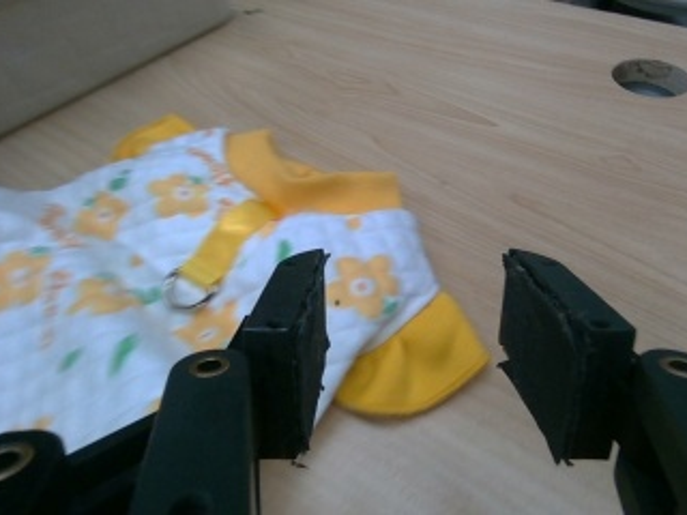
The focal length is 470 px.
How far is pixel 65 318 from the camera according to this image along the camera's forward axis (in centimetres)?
19.3

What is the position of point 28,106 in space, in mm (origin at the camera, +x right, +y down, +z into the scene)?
(-210, -101, 325)

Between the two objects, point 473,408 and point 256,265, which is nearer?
point 473,408

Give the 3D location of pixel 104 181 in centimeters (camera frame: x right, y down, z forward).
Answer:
(-12.2, -3.9, 24.7)

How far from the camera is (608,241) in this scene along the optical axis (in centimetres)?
21.1

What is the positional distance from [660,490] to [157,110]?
1.131 feet

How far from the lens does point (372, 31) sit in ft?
1.226

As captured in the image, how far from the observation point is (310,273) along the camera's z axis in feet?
0.300

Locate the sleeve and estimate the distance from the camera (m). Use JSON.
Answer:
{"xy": [415, 363], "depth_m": 0.174}

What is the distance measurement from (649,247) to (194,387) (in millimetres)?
215

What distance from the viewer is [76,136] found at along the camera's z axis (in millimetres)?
318

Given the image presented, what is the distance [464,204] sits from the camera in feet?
0.776

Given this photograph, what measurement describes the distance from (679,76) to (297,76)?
10.21 inches

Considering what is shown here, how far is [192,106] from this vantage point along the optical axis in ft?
1.073

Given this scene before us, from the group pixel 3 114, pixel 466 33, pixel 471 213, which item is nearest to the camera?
pixel 471 213

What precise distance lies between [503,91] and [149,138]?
224mm

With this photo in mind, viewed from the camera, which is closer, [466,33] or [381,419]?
[381,419]

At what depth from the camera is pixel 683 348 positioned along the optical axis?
0.173 m
